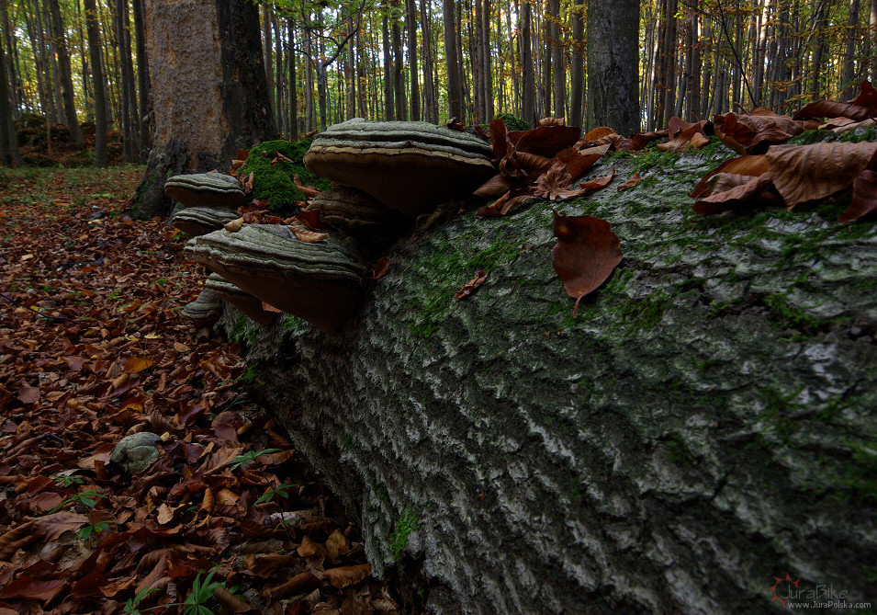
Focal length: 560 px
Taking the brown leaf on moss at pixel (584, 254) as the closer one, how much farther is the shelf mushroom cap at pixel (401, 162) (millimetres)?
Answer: Roughly 95 millimetres.
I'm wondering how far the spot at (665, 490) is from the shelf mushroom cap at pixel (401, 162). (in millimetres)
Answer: Straight line: 371 millimetres.
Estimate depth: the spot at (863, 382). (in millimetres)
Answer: The depth is 303 millimetres.
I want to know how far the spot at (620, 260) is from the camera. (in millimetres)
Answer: Looks like 433 millimetres.
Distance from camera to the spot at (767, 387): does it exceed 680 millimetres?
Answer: nope
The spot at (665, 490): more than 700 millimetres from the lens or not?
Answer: nope
